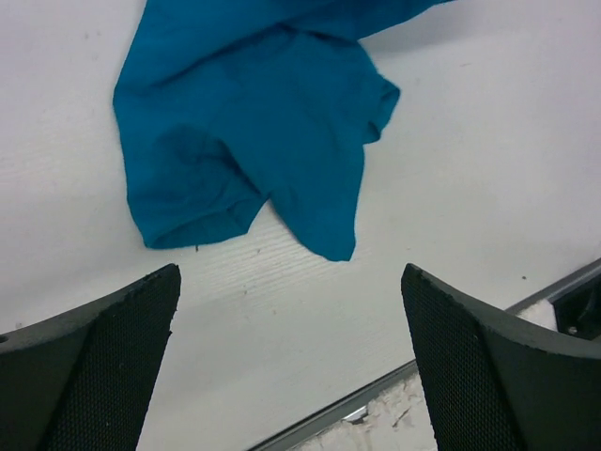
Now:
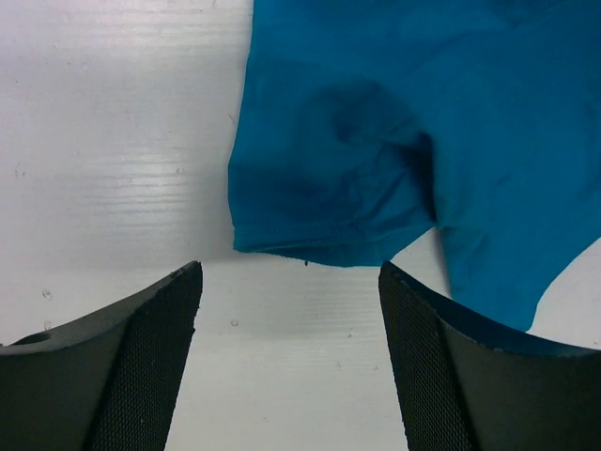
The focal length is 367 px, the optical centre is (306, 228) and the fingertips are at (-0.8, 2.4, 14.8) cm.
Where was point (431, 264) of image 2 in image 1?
[275, 223]
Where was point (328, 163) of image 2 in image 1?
[181, 176]
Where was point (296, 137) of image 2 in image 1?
[159, 168]
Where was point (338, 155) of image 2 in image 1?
[186, 171]
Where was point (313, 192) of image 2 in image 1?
[181, 198]
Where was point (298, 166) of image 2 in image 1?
[166, 184]
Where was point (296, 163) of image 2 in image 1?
[164, 183]
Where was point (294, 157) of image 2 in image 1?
[161, 179]
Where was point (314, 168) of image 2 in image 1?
[175, 182]
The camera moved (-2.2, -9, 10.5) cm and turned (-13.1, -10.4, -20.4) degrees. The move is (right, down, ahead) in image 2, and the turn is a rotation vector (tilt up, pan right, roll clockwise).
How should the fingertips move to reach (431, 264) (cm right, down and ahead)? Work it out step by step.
Same point in image 1: (275, 223)
Lens distortion: small
With the camera's turn undone = (275, 223) rotated by (13.1, 10.4, 20.4) degrees = (360, 140)
Shift in y = 140 − 264 = -124 px
Pixels from centre = 140 − 228 = -88 px
Depth = (focal length × move down − pixels from centre × move ahead) / shift = (367 × (-9) − (-88) × 10.5) / (-124) = (-3303 − (-924)) / (-124) = -2379 / (-124) = 19.2 cm
Right of the camera = (x − centre x) × depth / focal length = (431 − 306) × 19.2 / 367 = 6.5 cm
Down from the camera = (y − centre y) × depth / focal length = (264 − 228) × 19.2 / 367 = 1.9 cm
From the fingertips = (right, down, depth) − fingertips = (6.5, 1.9, 19.2) − (-0.8, 2.4, 14.8) = (7.3, -0.5, 4.4) cm
Between the fingers? no
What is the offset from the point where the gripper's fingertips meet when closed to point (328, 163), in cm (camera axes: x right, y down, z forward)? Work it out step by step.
Same point in image 1: (181, 176)
Lens distortion: small
With the camera's turn undone = (181, 176) rotated by (13.1, 10.4, 20.4) degrees = (286, 60)
Shift in y = 60 − 163 = -103 px
Pixels from centre = 60 − 228 = -168 px
Depth = (focal length × move down − pixels from centre × move ahead) / shift = (367 × (-9) − (-168) × 10.5) / (-103) = (-3303 − (-1764)) / (-103) = -1539 / (-103) = 14.9 cm
Right of the camera = (x − centre x) × depth / focal length = (328 − 306) × 14.9 / 367 = 0.9 cm
Down from the camera = (y − centre y) × depth / focal length = (163 − 228) × 14.9 / 367 = -2.6 cm
From the fingertips = (right, down, depth) − fingertips = (0.9, -2.6, 14.9) − (-0.8, 2.4, 14.8) = (1.7, -5.0, 0.1) cm
Between the fingers? no
